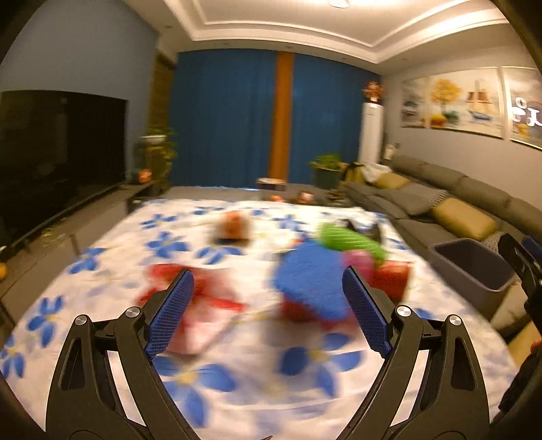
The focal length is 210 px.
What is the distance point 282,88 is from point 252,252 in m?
3.225

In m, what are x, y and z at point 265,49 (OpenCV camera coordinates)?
(-0.052, -2.713, 2.566)

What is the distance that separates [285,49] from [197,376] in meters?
3.700

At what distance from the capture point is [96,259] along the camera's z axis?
0.975ft

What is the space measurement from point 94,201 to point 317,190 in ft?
6.067

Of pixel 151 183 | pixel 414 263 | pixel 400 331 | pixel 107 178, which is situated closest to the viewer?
pixel 400 331

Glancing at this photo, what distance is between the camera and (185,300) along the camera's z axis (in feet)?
0.317

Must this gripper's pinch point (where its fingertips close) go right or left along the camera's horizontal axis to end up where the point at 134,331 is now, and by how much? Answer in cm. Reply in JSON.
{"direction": "left", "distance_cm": 5.0}

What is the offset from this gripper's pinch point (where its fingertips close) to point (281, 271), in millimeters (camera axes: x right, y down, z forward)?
(12, 17, 55)

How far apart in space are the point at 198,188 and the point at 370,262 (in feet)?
10.752

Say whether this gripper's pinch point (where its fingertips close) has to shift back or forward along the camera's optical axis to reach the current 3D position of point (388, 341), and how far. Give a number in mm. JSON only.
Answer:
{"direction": "back", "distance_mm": 72}

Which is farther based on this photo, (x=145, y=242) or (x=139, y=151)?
(x=139, y=151)

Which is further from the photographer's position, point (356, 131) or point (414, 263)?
point (356, 131)

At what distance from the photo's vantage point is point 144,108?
6.491ft

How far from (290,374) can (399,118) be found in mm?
3533

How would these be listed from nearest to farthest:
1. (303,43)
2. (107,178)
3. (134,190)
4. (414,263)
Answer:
1. (414,263)
2. (107,178)
3. (134,190)
4. (303,43)

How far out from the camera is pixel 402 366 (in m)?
0.041

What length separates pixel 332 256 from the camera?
0.231m

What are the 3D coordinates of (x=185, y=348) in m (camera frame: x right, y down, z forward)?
(-0.087, 0.139, 0.169)

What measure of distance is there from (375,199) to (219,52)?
3.223 metres

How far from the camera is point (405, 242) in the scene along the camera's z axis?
1312mm

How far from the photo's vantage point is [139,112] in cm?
188.6

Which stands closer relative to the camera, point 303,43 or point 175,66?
point 303,43

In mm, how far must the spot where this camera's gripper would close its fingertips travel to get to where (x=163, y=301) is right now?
71

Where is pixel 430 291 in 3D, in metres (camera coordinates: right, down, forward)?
(0.312, 0.146, 0.287)

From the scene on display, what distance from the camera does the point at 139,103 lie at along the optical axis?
6.006ft

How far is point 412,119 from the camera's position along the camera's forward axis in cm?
221.9
